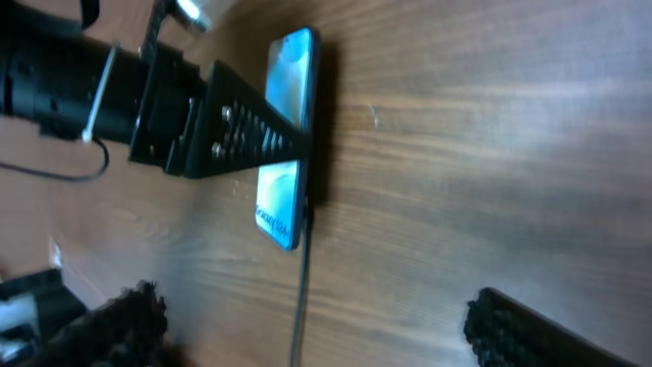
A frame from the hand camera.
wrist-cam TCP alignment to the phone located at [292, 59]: 2 cm to the left; 5 cm up
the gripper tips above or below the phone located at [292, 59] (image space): below
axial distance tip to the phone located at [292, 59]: 18 cm
